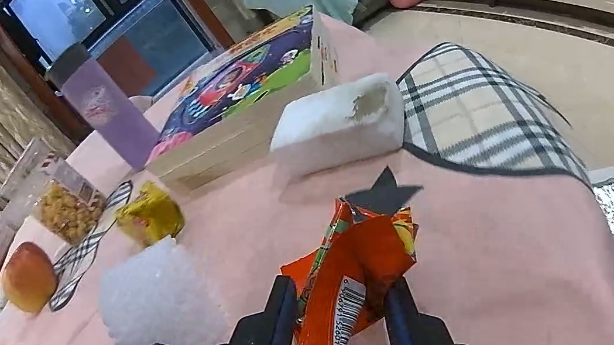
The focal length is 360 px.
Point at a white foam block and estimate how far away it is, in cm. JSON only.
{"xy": [347, 123], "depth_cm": 19.9}
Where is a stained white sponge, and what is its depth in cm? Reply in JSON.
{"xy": [155, 297], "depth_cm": 15.7}
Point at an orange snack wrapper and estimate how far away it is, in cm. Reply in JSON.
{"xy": [344, 281], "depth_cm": 10.7}
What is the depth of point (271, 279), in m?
0.194
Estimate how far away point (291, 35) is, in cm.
32.5
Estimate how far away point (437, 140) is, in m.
0.197
